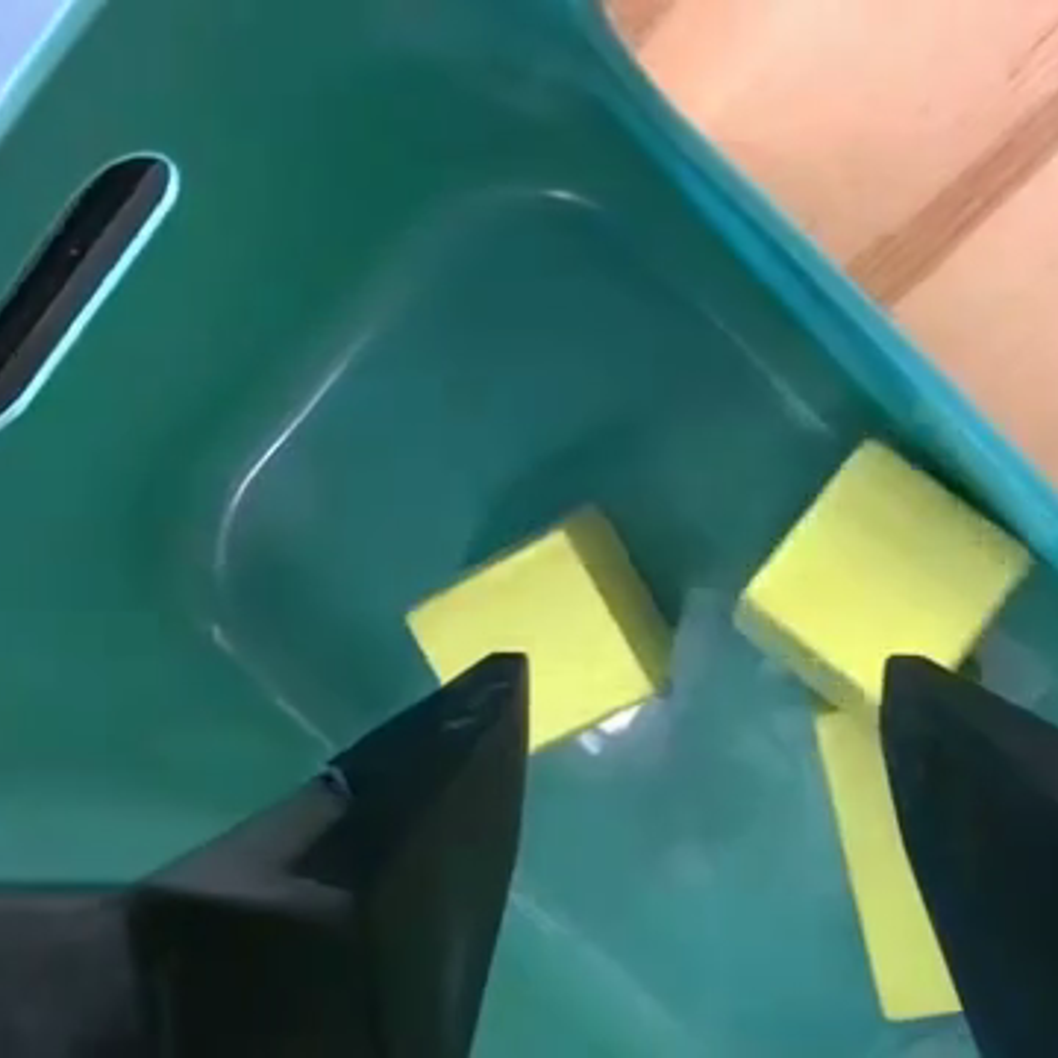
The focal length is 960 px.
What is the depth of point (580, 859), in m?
0.188
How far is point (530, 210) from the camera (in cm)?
16.0
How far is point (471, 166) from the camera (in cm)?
15.1
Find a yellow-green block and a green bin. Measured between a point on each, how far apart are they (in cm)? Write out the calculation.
Yellow-green block: at (553, 603), depth ≈ 14.5 cm
Green bin: at (409, 310), depth ≈ 16.7 cm
Gap across the image ≈ 5.7 cm
Depth gap = 16.7 - 14.5 = 2.2 cm
Total distance = √(gap across the image² + depth gap²) = √(5.7² + 2.2²) = 6.1 cm
